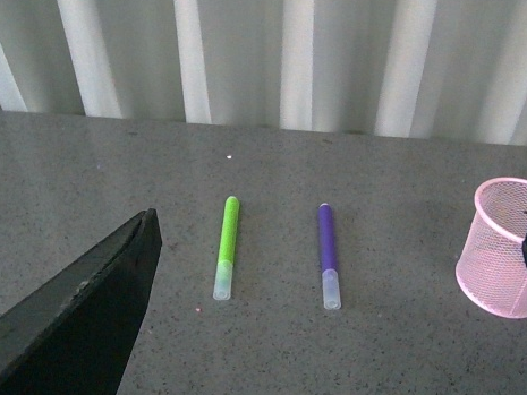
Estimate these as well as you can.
the green marker at (224, 264) lateral offset from jaws ... Left: 7.8 cm
the green marker at (224, 264) up/down offset (gripper frame) ... Down: 25.7 cm
the green marker at (224, 264) forward distance from tips along the approach axis ... 23.8 cm
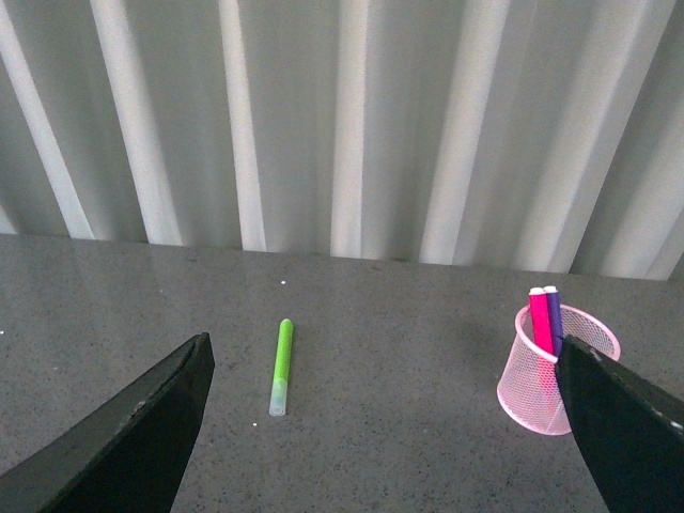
the green marker at (279, 392) lateral offset from jaws ... Left: 7.2 cm
the green marker at (279, 392) up/down offset (gripper frame) ... Down: 26.0 cm
the green marker at (279, 392) forward distance from tips along the approach axis ... 23.0 cm
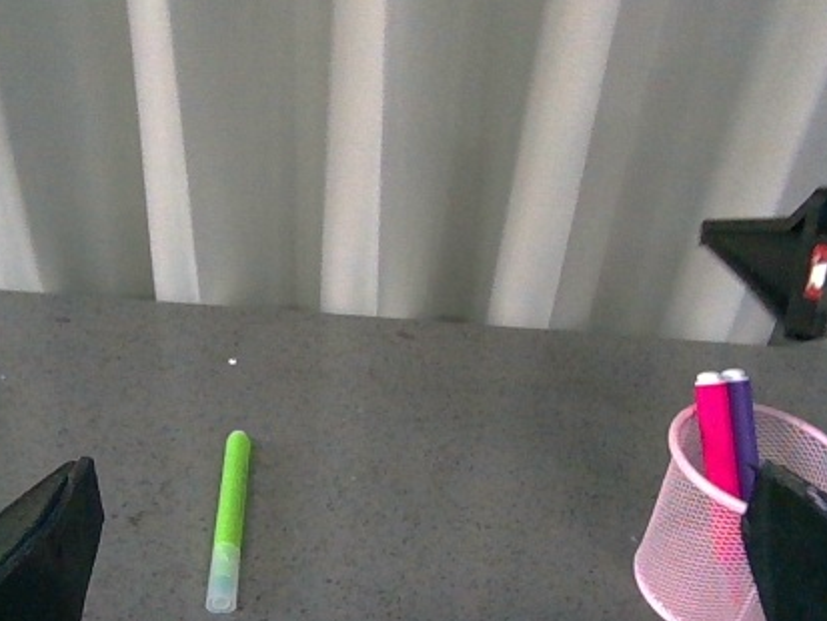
the green marker at (229, 533) lateral offset from jaws ... Left: 7.2 cm
the green marker at (229, 533) up/down offset (gripper frame) ... Down: 25.6 cm
the green marker at (229, 533) forward distance from tips along the approach axis ... 25.3 cm
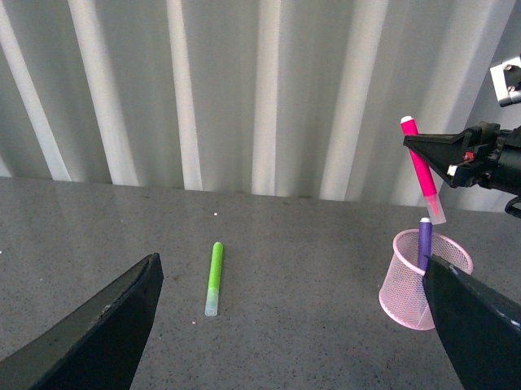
the pink pen at (409, 129) lateral offset from jaws ... Right: 15.1 cm
the green marker at (214, 280) up/down offset (gripper frame) ... Down: 25.4 cm
the purple pen at (426, 227) forward distance from tips along the approach axis ... 25.8 cm
